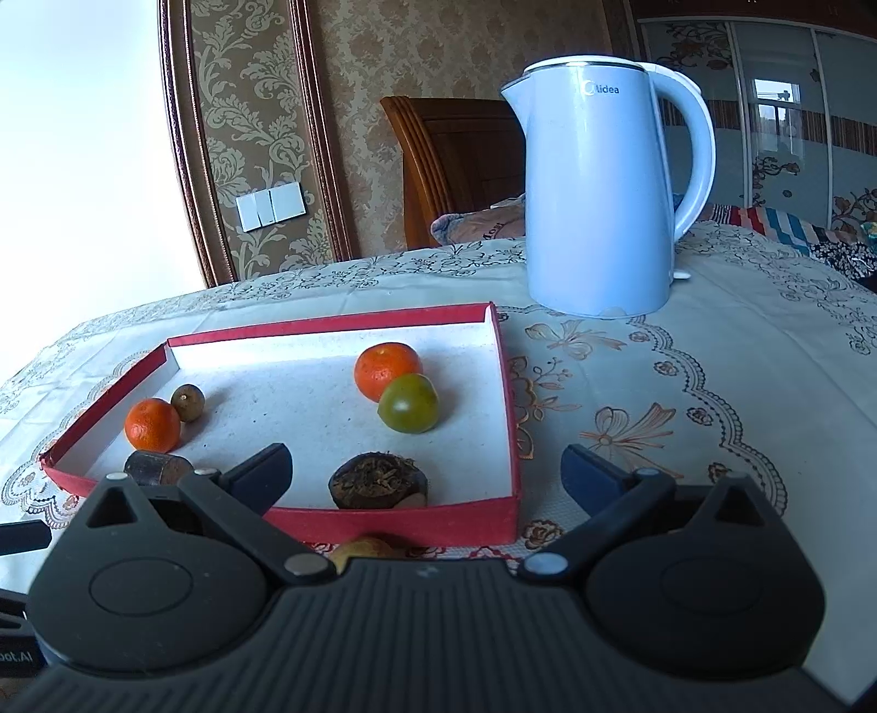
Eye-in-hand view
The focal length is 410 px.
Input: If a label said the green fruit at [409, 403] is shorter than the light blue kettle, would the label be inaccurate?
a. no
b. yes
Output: a
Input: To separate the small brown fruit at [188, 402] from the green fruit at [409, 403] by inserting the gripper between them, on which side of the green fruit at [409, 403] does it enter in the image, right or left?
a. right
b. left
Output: b
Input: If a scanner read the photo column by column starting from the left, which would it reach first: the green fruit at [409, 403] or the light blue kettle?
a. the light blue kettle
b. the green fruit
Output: b
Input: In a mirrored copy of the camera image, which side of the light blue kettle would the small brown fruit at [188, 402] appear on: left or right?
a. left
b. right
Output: b
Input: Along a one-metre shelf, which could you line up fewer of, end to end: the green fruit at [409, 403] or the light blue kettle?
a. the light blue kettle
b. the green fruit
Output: a
